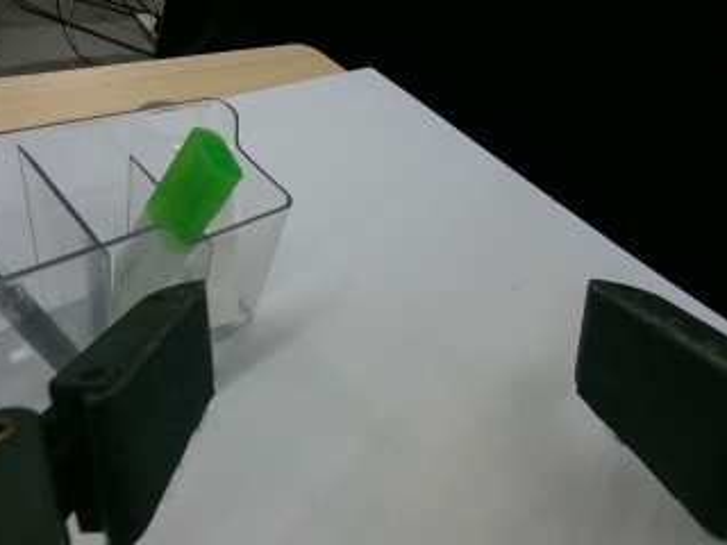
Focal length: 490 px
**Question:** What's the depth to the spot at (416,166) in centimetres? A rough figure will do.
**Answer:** Close to 44 centimetres.

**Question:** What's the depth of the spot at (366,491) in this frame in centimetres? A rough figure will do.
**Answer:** Its depth is about 23 centimetres.

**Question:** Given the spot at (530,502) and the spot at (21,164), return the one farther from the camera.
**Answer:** The spot at (530,502) is the farther one.

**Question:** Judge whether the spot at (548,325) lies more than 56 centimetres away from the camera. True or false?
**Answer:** false

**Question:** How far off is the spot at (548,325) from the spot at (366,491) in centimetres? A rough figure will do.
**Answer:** 19 centimetres

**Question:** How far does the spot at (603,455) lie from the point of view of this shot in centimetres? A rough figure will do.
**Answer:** The spot at (603,455) sits about 29 centimetres away.

